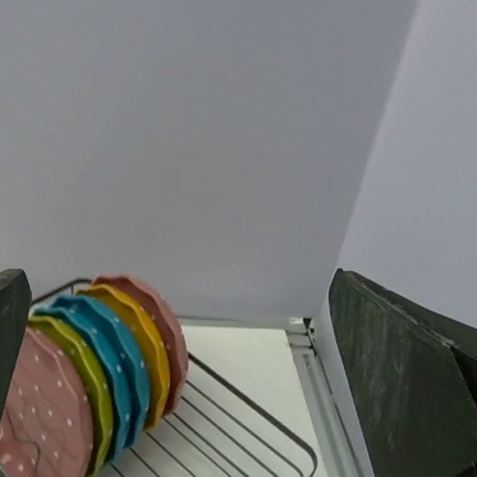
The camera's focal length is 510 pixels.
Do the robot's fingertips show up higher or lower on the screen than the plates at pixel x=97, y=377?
Higher
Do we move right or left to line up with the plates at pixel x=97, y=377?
Left
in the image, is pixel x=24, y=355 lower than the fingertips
Yes
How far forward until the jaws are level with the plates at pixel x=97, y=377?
Approx. 12.1 cm
